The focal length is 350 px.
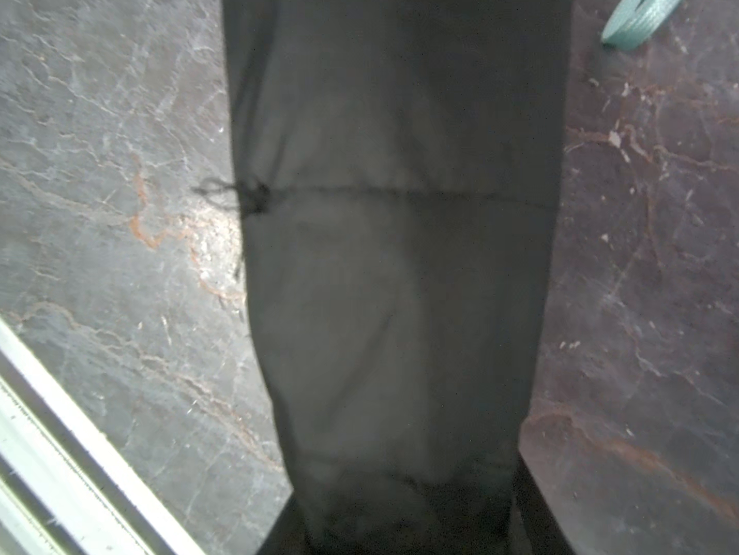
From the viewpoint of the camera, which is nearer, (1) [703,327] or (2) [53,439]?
(1) [703,327]

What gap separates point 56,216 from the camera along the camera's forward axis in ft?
0.484

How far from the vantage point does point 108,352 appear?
5.84 inches

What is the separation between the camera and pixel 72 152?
0.474 feet

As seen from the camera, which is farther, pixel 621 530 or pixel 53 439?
pixel 53 439

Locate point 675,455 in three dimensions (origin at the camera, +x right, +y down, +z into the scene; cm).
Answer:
(11.2, 6.0, 11.6)

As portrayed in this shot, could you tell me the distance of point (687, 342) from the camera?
0.370 feet

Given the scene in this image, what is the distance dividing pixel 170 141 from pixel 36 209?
6.0cm

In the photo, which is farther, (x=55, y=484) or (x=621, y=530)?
(x=55, y=484)

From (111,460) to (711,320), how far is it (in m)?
0.234

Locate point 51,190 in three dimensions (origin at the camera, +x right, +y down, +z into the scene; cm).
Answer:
(-12.1, -3.1, 14.7)

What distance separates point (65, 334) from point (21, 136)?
0.238 ft

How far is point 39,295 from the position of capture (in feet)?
0.496

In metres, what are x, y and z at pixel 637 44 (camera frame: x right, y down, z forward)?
(0.084, -0.068, 0.098)

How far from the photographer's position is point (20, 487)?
0.531ft

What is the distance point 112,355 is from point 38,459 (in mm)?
56

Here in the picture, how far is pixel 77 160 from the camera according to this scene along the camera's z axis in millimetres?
144

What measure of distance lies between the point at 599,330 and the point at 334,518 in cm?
10.5

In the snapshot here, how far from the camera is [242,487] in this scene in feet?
0.471

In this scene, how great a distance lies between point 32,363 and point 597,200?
0.225m

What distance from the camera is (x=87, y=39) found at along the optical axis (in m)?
0.140
